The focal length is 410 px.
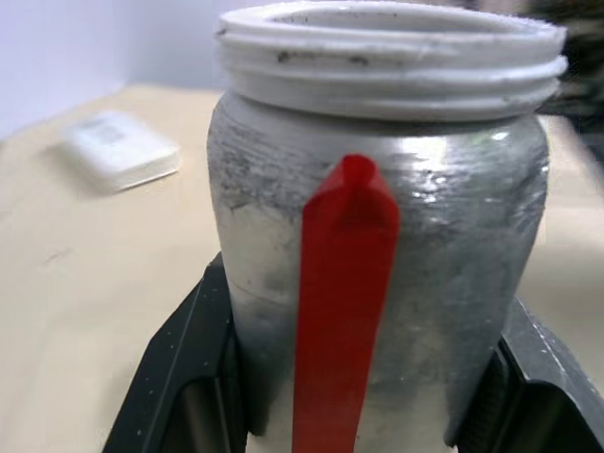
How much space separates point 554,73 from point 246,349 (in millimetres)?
59

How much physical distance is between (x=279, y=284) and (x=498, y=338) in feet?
0.114

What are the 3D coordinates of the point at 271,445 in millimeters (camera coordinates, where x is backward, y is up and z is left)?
(-68, -36, 5)

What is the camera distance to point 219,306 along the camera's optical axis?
68mm

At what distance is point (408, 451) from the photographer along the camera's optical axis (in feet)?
0.208

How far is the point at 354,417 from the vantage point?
59mm

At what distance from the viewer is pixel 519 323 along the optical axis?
0.065 m

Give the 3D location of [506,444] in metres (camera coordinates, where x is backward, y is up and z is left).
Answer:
(-0.061, -0.033, -0.031)

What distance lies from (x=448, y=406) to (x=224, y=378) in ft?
0.111

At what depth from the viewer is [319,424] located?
60 mm

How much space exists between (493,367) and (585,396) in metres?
0.012

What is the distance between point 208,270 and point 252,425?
28mm

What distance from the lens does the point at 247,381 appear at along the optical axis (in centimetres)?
6.6

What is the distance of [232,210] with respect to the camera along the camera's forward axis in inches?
2.24

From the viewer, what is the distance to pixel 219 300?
6.9cm

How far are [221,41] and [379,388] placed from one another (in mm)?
53

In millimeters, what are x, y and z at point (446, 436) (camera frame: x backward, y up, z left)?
(-66, -35, -24)

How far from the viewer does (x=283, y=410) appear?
0.202ft
